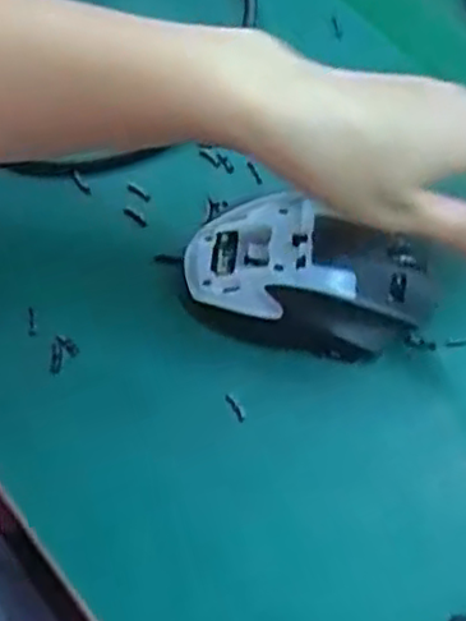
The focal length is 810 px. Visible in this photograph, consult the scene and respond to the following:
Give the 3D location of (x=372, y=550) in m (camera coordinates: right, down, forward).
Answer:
(0.060, 0.103, 0.353)

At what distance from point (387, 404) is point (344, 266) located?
0.066 meters

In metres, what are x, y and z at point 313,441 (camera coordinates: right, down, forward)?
(0.036, 0.059, 0.368)

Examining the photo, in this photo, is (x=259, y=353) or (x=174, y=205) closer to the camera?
(x=259, y=353)

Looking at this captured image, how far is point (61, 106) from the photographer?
1.032 ft

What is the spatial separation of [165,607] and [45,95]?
218mm

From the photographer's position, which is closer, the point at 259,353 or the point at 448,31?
the point at 259,353

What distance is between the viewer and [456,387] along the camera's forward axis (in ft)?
1.206

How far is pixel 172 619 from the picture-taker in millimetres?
353

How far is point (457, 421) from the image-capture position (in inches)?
14.34

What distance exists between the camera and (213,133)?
0.310 metres

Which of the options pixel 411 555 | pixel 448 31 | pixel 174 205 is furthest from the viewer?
pixel 448 31

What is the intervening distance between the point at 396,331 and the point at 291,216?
0.071 m

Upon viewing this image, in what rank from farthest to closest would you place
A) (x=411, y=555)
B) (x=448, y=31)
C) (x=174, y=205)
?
1. (x=448, y=31)
2. (x=174, y=205)
3. (x=411, y=555)

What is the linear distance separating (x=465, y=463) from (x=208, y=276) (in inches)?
5.59

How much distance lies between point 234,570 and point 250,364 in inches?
3.50

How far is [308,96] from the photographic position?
0.950 ft

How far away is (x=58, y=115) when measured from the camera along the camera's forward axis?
1.047 ft

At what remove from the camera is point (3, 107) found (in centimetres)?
31.7

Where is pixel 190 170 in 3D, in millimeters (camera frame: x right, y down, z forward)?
(-22, -73, 421)

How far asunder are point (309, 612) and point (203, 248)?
0.542 feet

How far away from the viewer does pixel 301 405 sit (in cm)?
37.0

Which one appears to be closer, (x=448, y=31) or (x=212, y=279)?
(x=212, y=279)
